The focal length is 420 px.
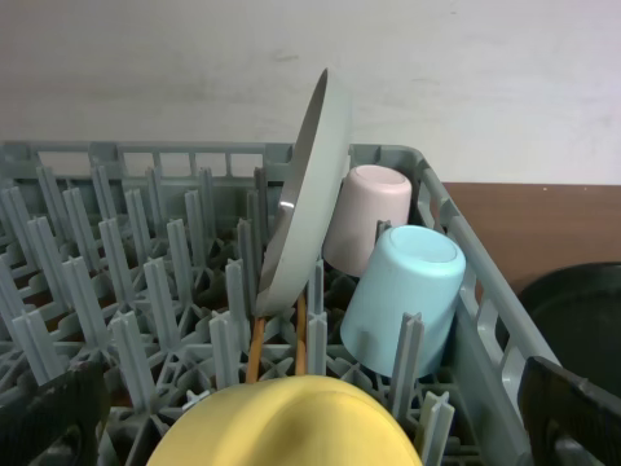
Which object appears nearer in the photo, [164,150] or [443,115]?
[164,150]

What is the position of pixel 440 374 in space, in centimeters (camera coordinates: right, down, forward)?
(9.1, 9.9, 29.1)

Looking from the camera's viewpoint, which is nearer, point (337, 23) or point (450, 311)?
point (450, 311)

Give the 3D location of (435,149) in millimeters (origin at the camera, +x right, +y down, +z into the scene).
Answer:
(180, -120, 601)

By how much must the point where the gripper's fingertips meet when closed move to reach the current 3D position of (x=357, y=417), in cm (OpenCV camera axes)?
(1.8, 3.6, 6.4)

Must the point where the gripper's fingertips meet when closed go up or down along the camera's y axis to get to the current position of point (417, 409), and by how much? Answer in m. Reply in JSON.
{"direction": "down", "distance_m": 0.078}

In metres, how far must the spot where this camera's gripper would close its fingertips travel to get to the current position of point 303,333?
0.229

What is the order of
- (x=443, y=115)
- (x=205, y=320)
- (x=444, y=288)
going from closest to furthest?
(x=444, y=288) < (x=205, y=320) < (x=443, y=115)

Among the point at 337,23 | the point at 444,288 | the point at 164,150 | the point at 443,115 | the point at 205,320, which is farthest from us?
the point at 443,115

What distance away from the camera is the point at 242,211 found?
48.0 cm

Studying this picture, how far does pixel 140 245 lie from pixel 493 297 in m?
0.301

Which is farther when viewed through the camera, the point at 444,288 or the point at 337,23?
the point at 337,23

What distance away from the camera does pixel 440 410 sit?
0.178 m

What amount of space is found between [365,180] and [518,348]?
183 millimetres

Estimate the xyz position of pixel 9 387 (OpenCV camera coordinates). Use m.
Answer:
(-0.199, 0.103, 0.278)

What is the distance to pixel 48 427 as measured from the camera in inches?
2.98

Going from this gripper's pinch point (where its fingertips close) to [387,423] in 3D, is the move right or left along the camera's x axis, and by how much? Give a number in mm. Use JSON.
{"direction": "right", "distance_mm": 30}

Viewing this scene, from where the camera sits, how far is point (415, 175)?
42.2 centimetres

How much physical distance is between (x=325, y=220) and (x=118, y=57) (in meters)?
0.461

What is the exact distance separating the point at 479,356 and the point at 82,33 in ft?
1.924

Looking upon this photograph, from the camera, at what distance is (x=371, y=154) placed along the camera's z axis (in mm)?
457

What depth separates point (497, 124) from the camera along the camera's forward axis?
22.95 inches

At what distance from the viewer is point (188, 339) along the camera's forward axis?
0.315 m

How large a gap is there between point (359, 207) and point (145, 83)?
38.1 centimetres

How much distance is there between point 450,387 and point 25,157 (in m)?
0.479

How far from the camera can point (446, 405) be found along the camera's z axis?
17.7 cm

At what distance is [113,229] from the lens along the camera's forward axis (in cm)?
32.1
